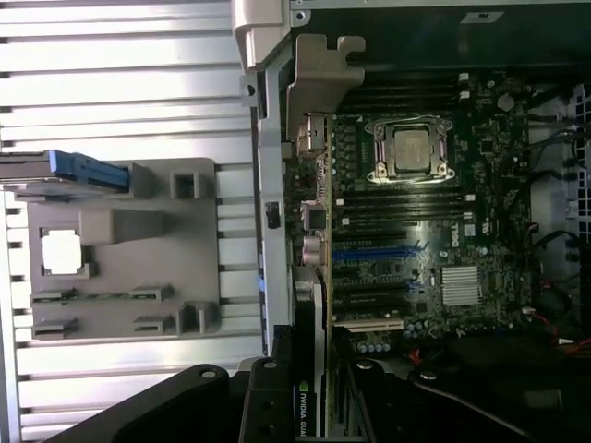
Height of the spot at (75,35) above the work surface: 0.000m
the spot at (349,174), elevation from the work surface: 0.024m
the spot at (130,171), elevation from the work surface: 0.045m
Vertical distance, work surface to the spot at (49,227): 0.018m
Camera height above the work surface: 0.433m
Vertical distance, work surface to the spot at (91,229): 0.147m
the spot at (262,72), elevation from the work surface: 0.153m
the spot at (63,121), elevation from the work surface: 0.000m
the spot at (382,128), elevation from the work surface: 0.022m
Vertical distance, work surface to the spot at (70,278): 0.020m
